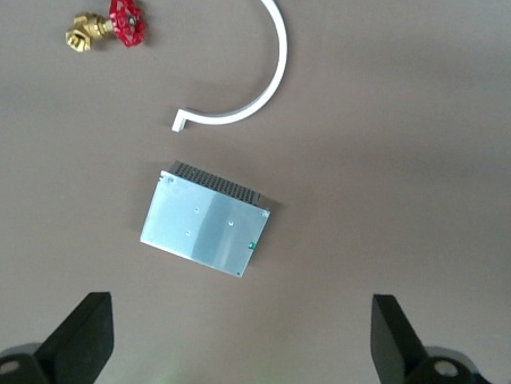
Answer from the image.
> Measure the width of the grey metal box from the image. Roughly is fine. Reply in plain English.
Best guess: 13 cm.
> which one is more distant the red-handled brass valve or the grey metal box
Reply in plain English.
It would be the grey metal box.
